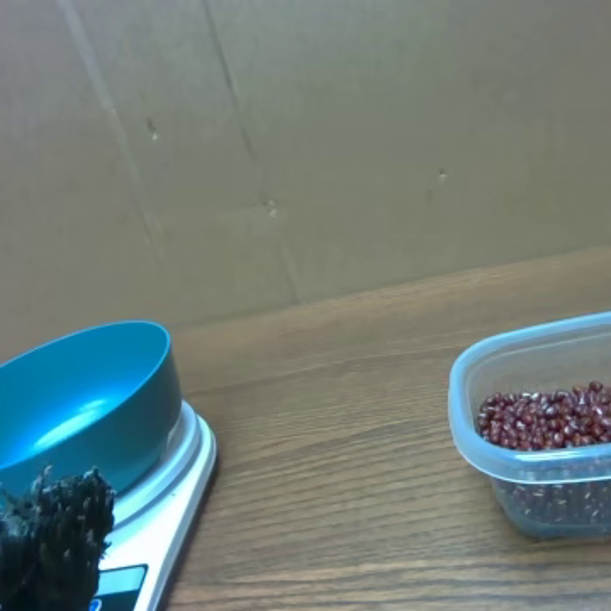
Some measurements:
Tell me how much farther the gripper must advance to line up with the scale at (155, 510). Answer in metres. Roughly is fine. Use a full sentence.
For the fingertips to be even with the scale at (155, 510), the arm must advance 0.19 m.
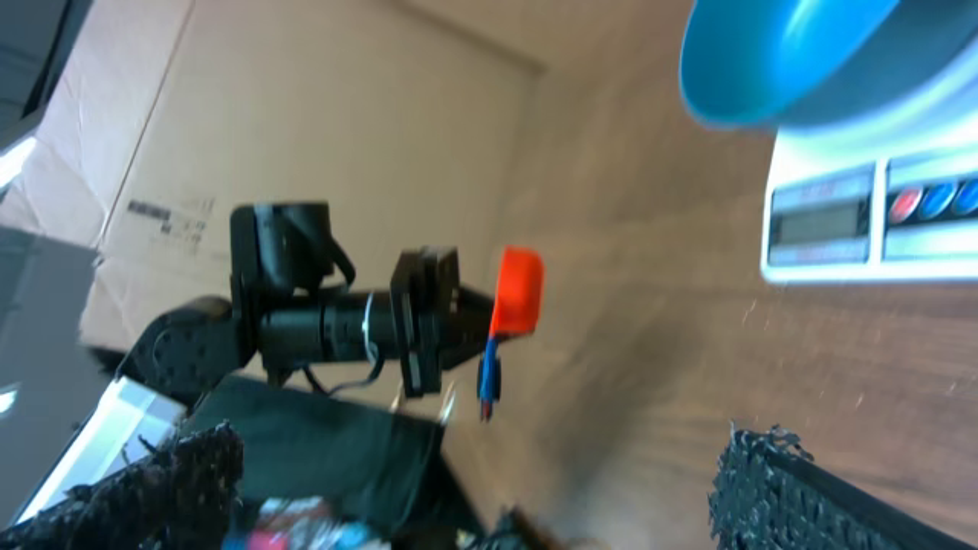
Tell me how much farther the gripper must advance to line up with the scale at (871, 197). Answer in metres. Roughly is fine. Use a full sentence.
For the fingertips to be even with the scale at (871, 197), the arm must advance 0.19 m.
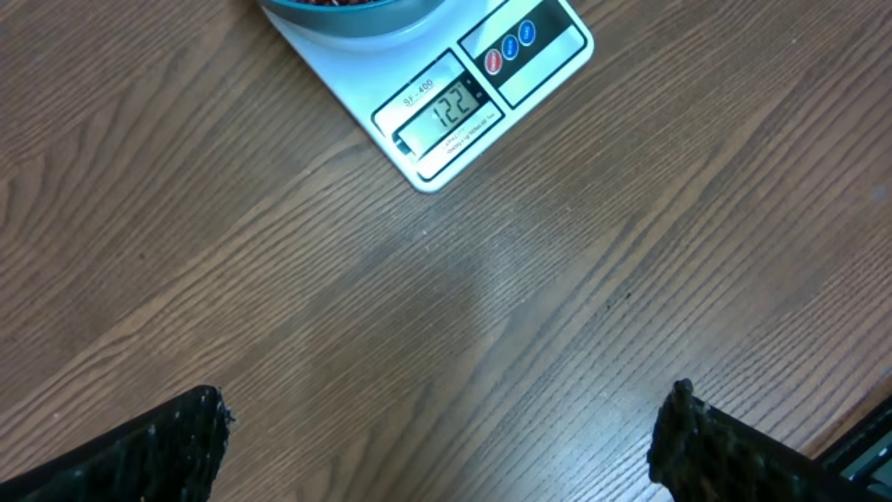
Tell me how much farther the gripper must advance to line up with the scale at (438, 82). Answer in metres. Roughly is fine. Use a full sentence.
For the fingertips to be even with the scale at (438, 82), the arm must advance 0.23 m.
